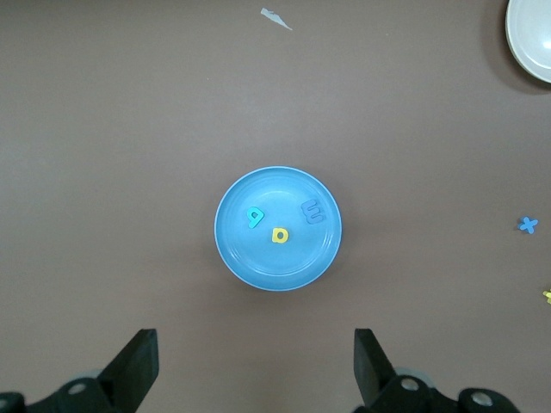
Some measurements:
How far away does the blue plate @ x=257, y=274 sit from the point where this was shot? Measure in m. Tell me briefly. Looks like 0.537 meters.
If I'm looking through this camera, how far away is point x=529, y=248? Measure in m. Tell me briefly. Approximately 0.549 meters.
Give the 3D distance separating point x=265, y=360 and the blue plate @ x=257, y=274. Measure in m. Tell me briefly. Estimated: 0.158 meters.
Work out how far point x=89, y=348 is from the camera's viewpoint. Measure in m. Tell me briefly. 0.566 meters or so.
